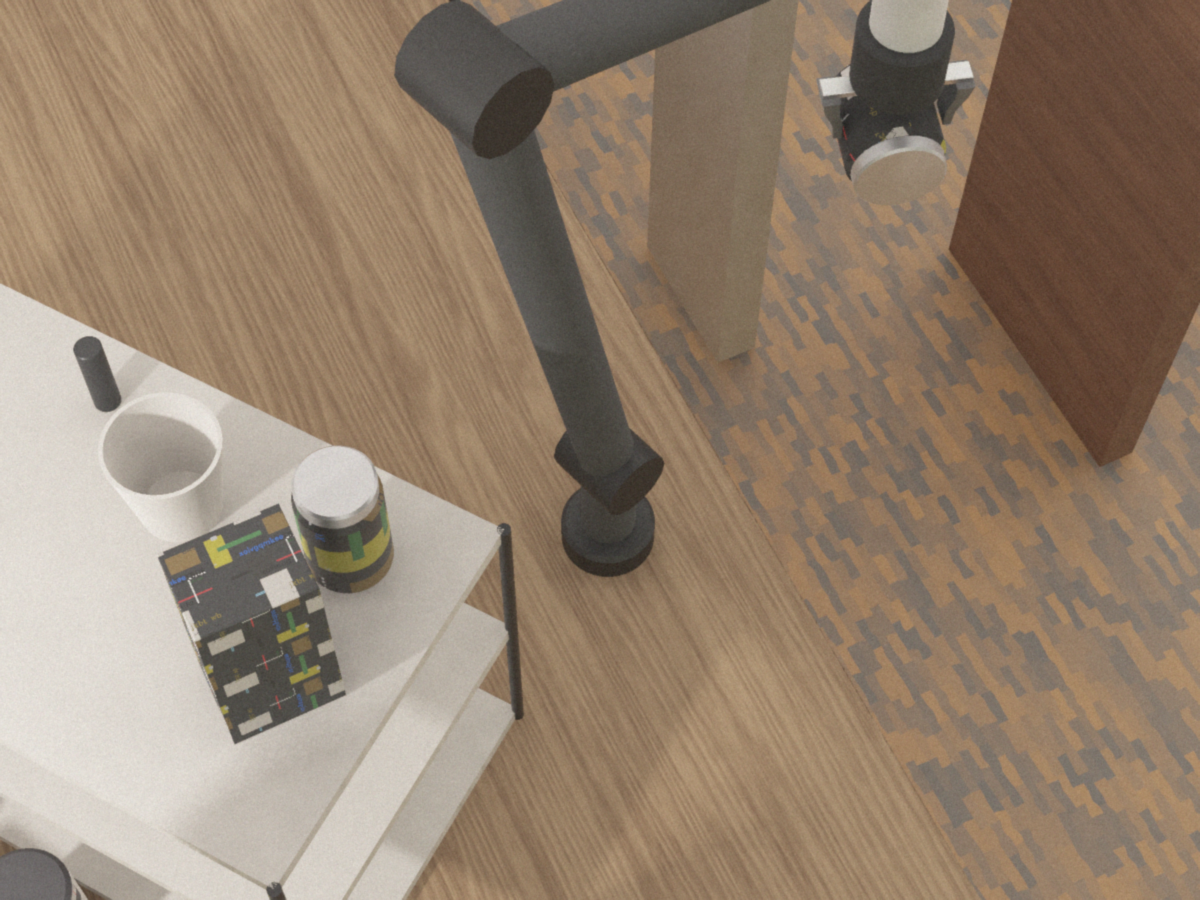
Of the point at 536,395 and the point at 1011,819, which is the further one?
the point at 1011,819

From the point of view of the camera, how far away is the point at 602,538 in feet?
5.97

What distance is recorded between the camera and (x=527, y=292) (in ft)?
4.63

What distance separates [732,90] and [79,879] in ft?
4.12

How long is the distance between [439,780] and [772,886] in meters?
0.29

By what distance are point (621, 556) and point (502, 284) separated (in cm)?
32.9

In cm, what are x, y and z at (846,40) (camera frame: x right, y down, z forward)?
(38.5, -64.0, 328.4)

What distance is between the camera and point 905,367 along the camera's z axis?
2.98 m

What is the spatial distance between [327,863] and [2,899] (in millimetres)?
261

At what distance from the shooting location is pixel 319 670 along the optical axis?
1378 mm

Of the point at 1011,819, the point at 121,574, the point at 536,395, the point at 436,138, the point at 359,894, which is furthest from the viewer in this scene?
the point at 1011,819

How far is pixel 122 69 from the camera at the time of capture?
2134 millimetres

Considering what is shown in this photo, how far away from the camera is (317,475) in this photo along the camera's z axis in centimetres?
138.7

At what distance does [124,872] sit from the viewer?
1.70m

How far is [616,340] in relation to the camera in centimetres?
197.4

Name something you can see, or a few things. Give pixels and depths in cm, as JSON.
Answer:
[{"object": "box", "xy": [255, 622], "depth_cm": 128.3}, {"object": "jar", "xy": [342, 519], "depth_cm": 137.3}]

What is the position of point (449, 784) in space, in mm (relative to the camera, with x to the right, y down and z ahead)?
(-124, 277, 1739)

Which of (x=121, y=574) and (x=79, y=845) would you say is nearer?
(x=121, y=574)
